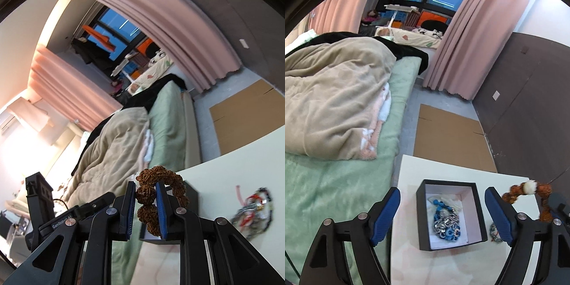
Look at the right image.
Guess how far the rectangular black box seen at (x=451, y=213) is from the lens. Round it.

The depth is 23 cm.

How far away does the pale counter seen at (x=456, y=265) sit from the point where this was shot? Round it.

I'd say 16 cm.

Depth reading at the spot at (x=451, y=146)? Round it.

That's 104 cm.

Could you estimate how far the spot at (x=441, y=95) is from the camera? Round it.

Maybe 160 cm.

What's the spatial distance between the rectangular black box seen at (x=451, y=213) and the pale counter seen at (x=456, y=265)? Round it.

About 11 cm apart.

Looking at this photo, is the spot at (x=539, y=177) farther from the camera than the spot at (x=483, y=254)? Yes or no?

Yes

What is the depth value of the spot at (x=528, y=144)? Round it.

Somewhere near 74 cm.

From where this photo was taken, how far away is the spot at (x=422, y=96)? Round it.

145 cm.

